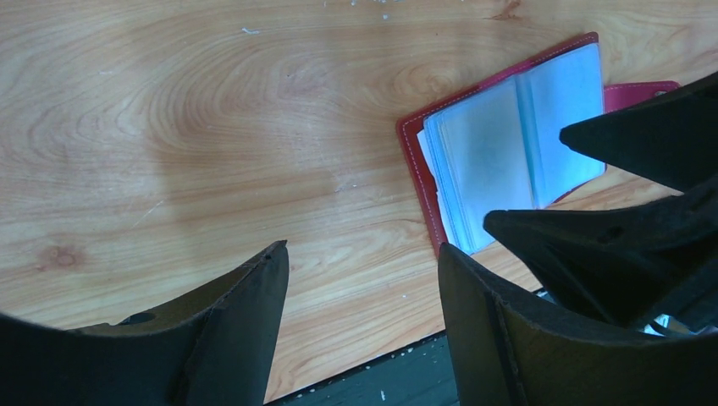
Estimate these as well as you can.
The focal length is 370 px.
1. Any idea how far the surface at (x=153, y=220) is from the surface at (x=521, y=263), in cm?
Roughly 24.5 cm.
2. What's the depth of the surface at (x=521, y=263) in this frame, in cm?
Roughly 27.7 cm.
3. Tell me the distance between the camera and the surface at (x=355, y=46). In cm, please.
Roughly 18.3 cm.
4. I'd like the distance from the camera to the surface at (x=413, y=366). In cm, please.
Roughly 25.3 cm.
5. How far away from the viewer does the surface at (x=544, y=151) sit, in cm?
Roughly 24.1 cm.
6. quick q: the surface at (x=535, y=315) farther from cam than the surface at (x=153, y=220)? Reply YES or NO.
NO.
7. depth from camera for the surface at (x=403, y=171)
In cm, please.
Roughly 21.2 cm.
